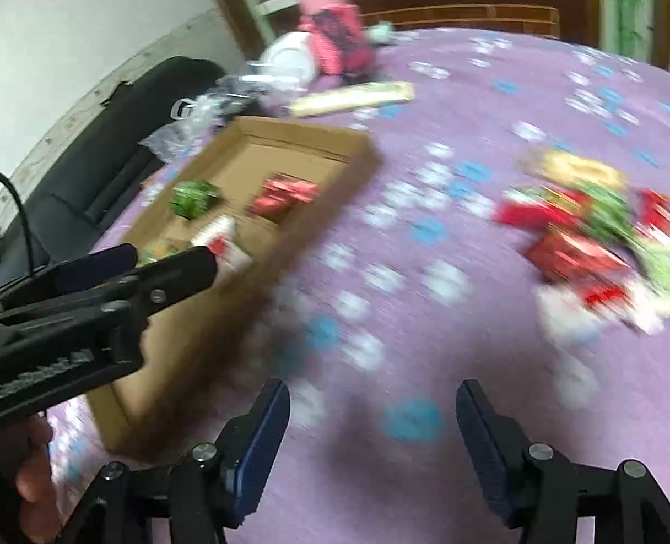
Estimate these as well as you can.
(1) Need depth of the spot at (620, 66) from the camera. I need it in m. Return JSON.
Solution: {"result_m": 0.269}
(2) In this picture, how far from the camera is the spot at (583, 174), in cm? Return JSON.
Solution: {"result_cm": 19.5}
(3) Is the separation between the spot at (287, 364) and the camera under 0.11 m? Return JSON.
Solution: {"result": false}
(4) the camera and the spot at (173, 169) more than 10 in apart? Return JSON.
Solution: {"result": true}
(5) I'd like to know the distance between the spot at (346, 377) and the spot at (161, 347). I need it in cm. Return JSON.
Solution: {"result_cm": 15.8}
